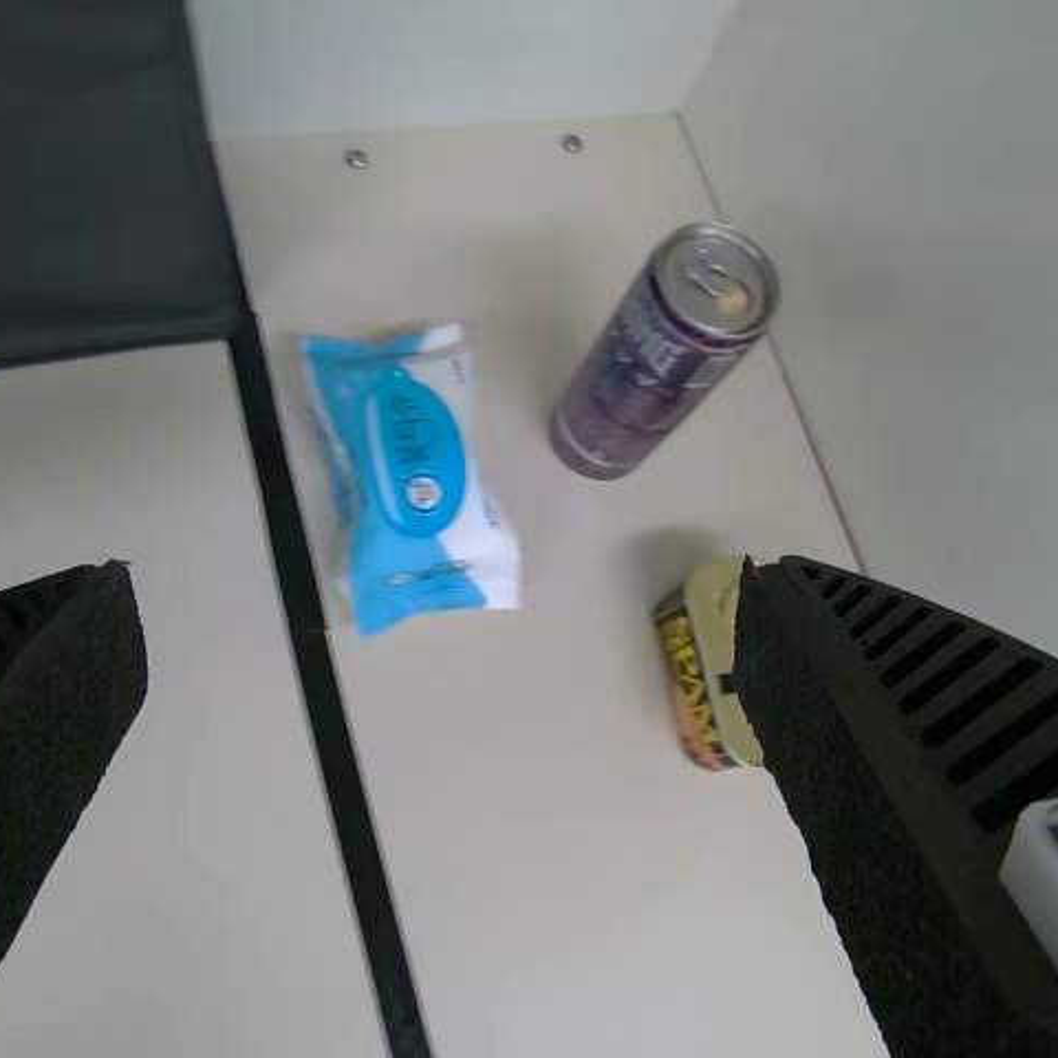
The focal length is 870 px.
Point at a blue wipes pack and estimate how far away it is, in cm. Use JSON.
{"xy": [428, 545], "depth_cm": 39.7}
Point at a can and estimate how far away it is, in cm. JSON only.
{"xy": [704, 298], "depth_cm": 34.6}
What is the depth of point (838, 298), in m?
0.494
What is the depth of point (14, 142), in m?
0.315
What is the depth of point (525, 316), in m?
0.510
